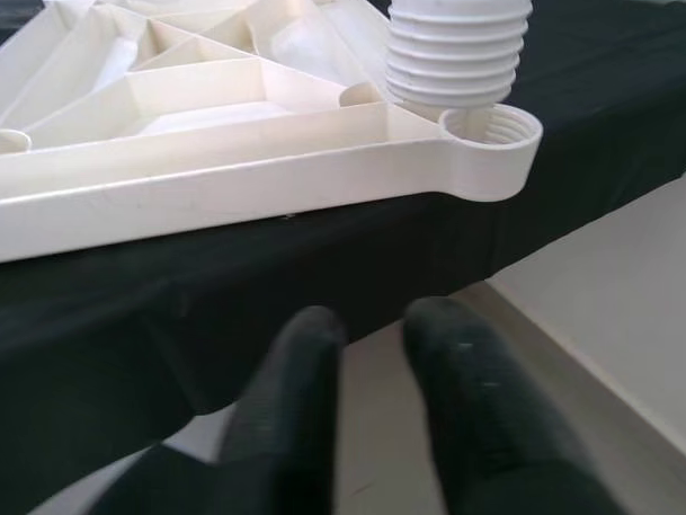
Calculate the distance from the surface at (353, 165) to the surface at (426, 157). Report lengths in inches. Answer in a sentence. The vector from the surface at (353, 165) to the surface at (426, 157) has a length of 1.4 in.
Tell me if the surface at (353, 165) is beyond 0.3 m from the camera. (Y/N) N
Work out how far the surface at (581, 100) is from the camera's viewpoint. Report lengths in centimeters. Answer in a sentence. The z-distance from the camera to the surface at (581, 100) is 29.4 cm.
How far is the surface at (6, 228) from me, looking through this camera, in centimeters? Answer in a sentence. The range from the camera to the surface at (6, 228) is 19.9 cm.
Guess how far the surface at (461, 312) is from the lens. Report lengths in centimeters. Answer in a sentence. In this image, the depth of the surface at (461, 312) is roughly 8.7 cm.
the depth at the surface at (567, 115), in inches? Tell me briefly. The surface at (567, 115) is at a depth of 11.0 in.
